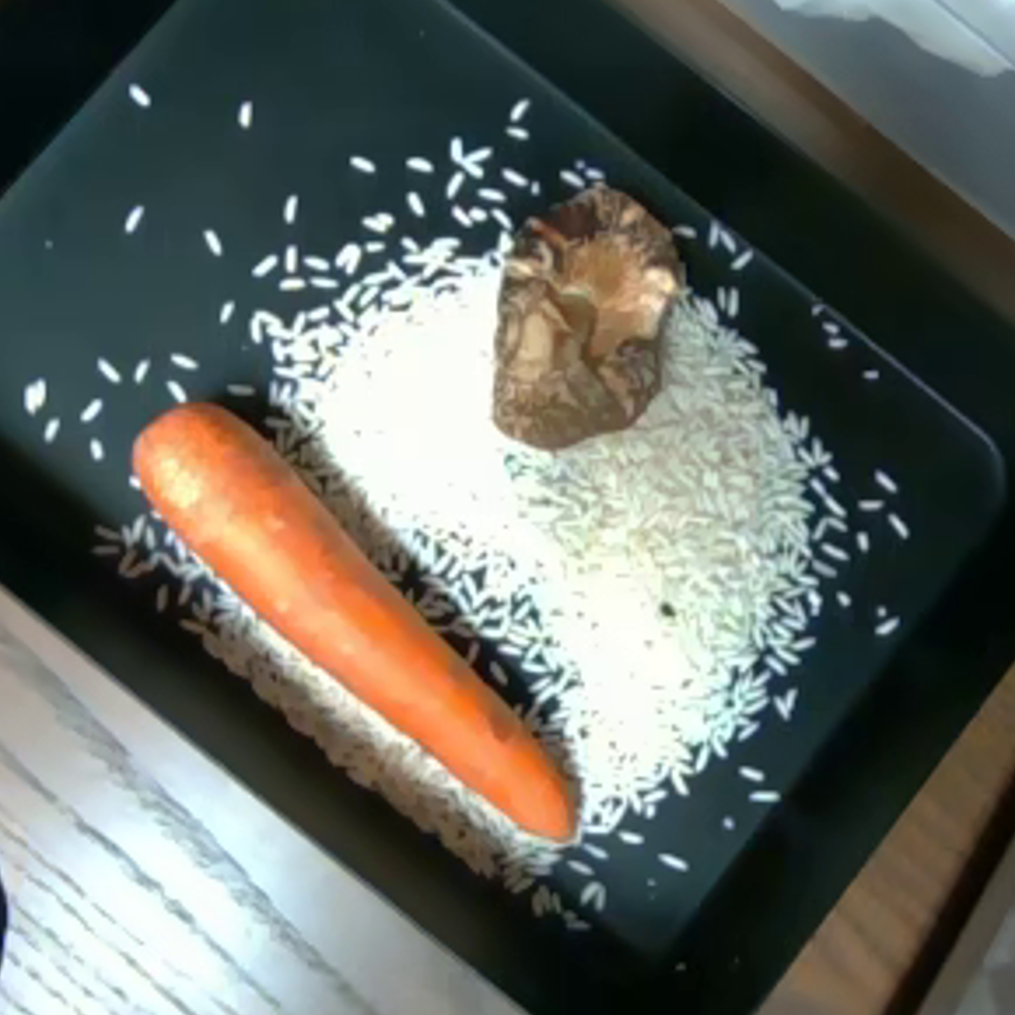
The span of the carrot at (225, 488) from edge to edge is 2.4 centimeters.
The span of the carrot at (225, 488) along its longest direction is 13.5 centimeters.
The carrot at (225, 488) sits 25.1 centimeters from the camera.
